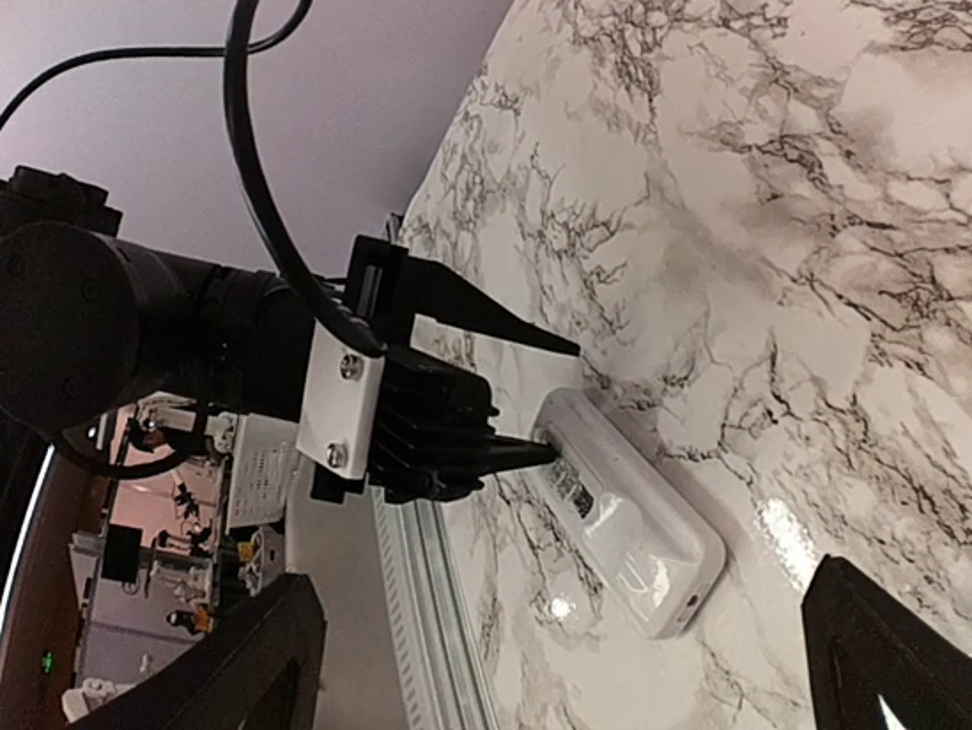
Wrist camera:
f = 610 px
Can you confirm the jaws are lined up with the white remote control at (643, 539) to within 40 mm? No
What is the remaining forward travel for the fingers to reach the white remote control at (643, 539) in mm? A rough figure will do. About 85 mm
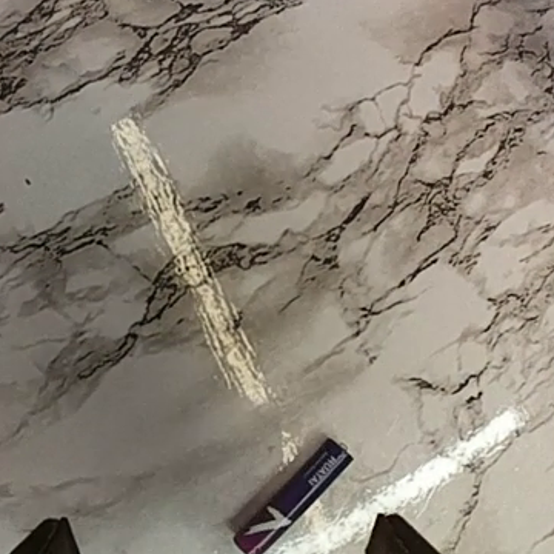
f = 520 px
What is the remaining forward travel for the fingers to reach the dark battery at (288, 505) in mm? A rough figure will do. About 42 mm
